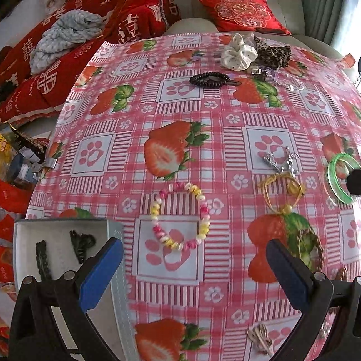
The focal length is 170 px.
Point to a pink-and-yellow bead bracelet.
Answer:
[155,225]

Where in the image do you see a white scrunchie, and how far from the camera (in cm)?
(238,55), 24.2 cm

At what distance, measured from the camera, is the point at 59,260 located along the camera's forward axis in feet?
0.56

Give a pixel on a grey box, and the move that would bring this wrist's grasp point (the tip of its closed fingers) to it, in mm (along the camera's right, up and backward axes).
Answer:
(121, 289), offset (-73, -67, -14)

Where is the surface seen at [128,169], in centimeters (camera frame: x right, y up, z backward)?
(-6.7, 1.4, -21.1)

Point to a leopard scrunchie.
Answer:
(272, 55)

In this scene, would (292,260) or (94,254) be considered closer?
(292,260)

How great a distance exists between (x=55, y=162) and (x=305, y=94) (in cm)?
46.9

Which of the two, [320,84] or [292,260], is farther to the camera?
[320,84]

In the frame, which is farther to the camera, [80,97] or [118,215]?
[80,97]

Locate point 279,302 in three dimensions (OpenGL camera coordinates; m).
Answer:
(0.104, -0.130, -0.125)

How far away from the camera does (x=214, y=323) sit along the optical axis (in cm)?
12.9

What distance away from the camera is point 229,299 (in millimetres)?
138

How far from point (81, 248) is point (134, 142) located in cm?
15.3

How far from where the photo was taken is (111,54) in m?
0.37

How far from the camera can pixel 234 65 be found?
0.25m

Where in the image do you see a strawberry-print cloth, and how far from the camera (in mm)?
(170, 150), 212 mm

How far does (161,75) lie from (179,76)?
3.9cm

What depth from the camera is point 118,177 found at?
20.9 centimetres

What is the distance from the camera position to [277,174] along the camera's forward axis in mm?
176

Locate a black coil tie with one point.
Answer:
(208, 80)

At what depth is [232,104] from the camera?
23.0 cm

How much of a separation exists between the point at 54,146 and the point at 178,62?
0.30 meters
